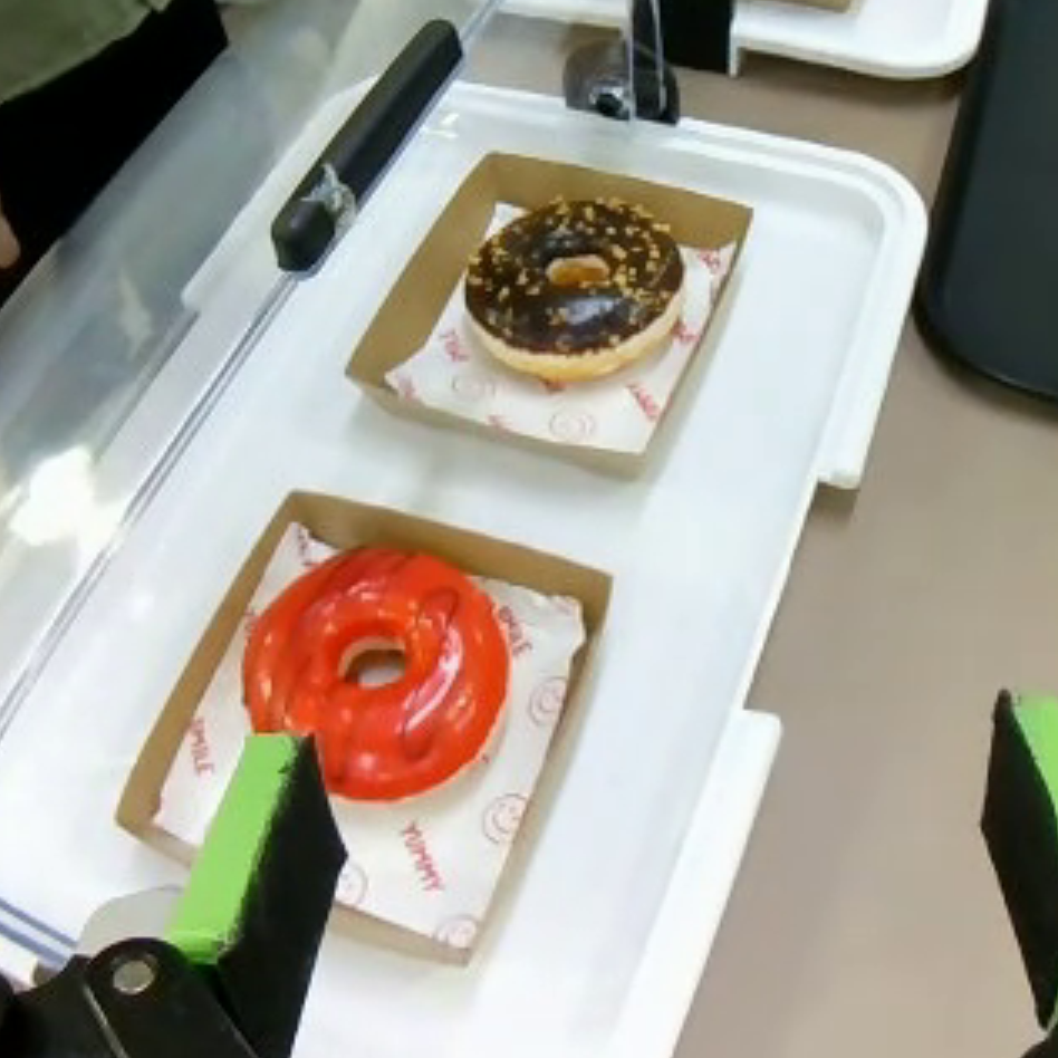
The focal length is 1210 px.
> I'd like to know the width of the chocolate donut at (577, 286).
Roughly 3.6 in.
